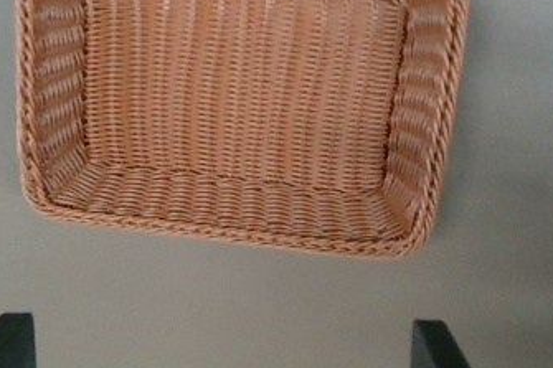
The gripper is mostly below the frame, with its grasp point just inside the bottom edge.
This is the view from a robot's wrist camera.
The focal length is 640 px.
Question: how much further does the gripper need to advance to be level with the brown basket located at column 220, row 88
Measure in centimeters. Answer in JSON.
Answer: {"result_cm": 40.5}

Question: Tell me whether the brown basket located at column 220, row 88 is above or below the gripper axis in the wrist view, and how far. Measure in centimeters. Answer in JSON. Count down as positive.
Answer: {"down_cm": -4.8}

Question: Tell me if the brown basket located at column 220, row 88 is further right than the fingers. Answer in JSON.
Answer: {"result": false}

